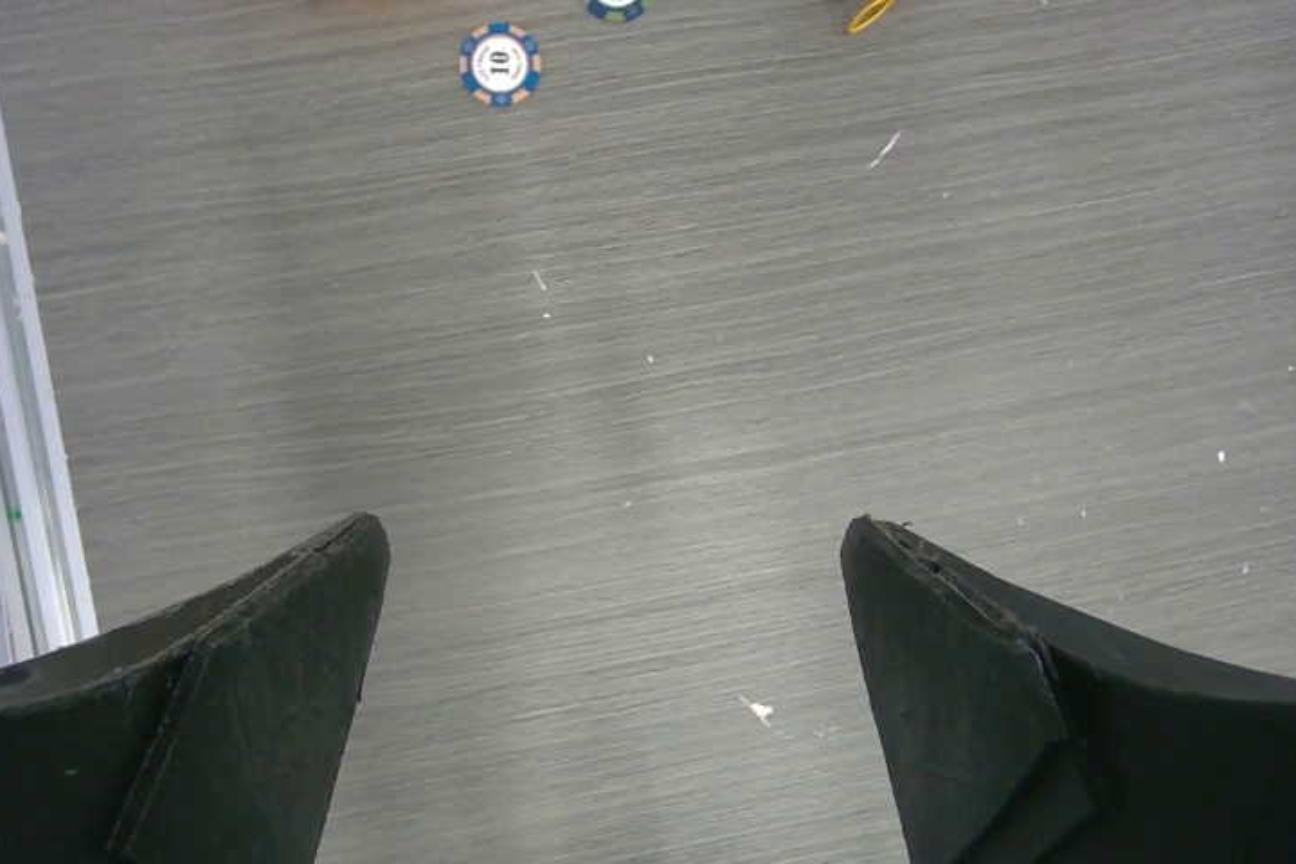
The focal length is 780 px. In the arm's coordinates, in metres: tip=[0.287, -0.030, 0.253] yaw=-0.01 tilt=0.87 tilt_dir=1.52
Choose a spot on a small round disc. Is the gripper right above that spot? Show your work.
Small round disc: at (499, 63)
Where the gripper would land: (609, 468)
Offset right in the picture ≈ -0.054 m
Offset up in the picture ≈ 0.199 m
Picture right, in the arm's axes = (cos(yaw), sin(yaw)) = (cos(-0.01), sin(-0.01)) = (1.000, -0.010)
Picture up, in the arm's axes = (-sin(yaw), cos(yaw)) = (0.010, 1.000)
Move = offset right * picture right + offset up * picture up = -0.054 * (1.000, -0.010) + 0.199 * (0.010, 1.000) = (-0.052, 0.200) m
New position = tip + move = (0.287, -0.030) + (-0.052, 0.200) = (0.235, 0.170) m
Distance to move = sqrt((-0.052)^2 + 0.200^2) = 0.207 m
Lined up (within 0.02 m)? 0.207 >= 0.02, so no
